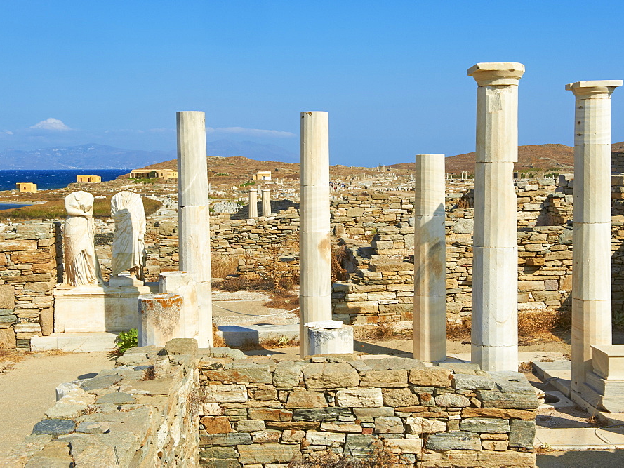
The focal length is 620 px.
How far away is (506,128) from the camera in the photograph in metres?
7.99

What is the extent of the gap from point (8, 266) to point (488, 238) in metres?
8.44

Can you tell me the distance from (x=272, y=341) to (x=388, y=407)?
5.45 meters

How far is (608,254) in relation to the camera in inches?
352

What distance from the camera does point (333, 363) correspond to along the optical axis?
6.81 meters

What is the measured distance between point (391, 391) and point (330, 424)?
740mm

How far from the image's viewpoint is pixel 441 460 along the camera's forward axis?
6.60 metres

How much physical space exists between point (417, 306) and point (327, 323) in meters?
1.77

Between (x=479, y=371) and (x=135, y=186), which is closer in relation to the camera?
(x=479, y=371)

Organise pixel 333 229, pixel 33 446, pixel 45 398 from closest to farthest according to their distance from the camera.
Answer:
1. pixel 33 446
2. pixel 45 398
3. pixel 333 229

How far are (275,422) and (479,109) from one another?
15.5ft

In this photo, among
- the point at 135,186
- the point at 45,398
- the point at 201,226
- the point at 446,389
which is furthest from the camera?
the point at 135,186

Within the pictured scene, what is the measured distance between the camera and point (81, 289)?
11439mm

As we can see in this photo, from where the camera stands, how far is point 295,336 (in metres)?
11.8

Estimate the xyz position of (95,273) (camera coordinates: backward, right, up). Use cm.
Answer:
(-1162, -405, -73)

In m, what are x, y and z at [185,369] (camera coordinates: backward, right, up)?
(-6.39, -1.30, -1.39)

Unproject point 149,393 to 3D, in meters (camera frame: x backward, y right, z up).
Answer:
(-5.55, -1.45, -1.43)

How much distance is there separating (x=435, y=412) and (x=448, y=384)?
34 cm

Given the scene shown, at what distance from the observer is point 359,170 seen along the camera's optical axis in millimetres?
66376

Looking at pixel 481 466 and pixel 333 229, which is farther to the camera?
pixel 333 229

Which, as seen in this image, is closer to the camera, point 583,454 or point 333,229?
point 583,454

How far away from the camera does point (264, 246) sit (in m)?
19.2

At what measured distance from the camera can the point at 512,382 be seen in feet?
21.4
